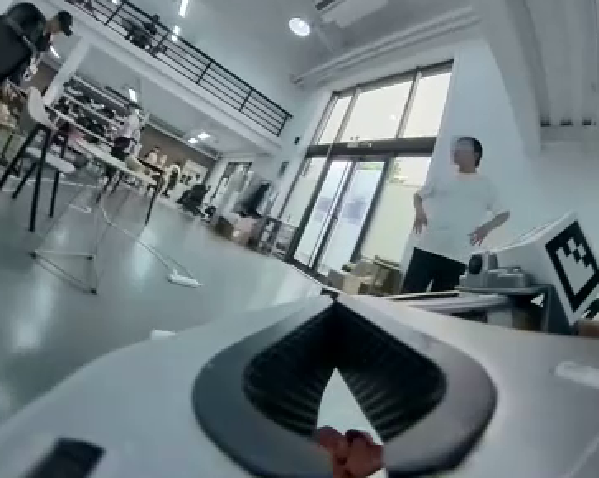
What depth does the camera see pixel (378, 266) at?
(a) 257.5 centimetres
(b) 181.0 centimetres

a

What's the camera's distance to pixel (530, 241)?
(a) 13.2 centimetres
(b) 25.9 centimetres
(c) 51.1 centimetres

a

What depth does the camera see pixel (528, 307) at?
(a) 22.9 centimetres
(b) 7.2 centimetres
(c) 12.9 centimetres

c

